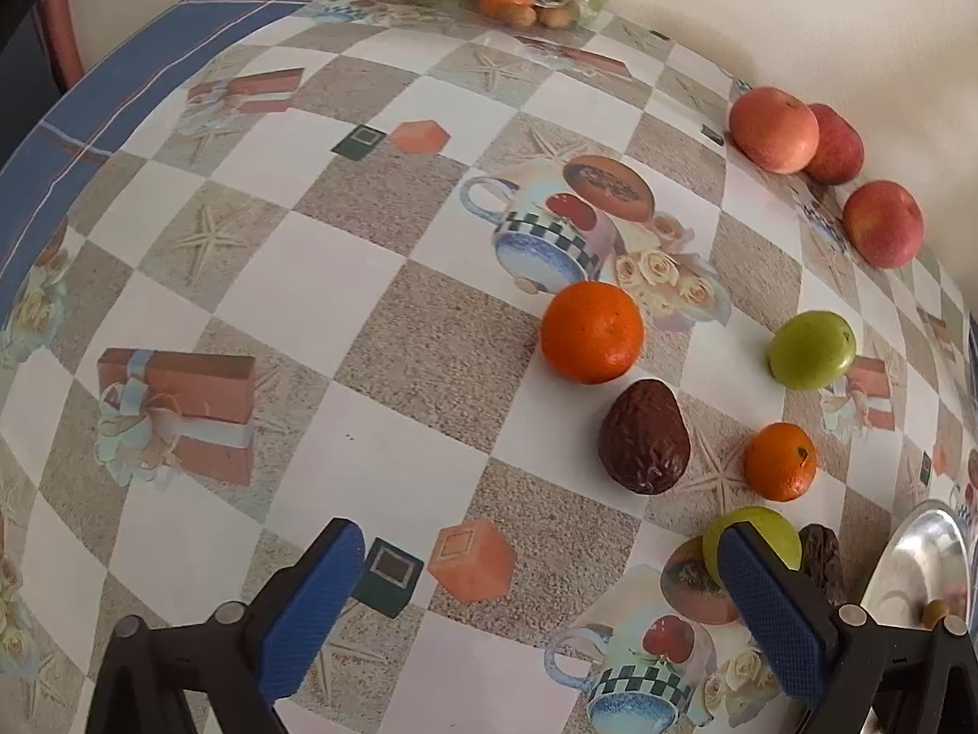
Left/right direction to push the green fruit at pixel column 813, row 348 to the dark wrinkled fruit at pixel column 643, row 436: left.
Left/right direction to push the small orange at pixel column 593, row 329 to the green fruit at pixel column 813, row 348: right.
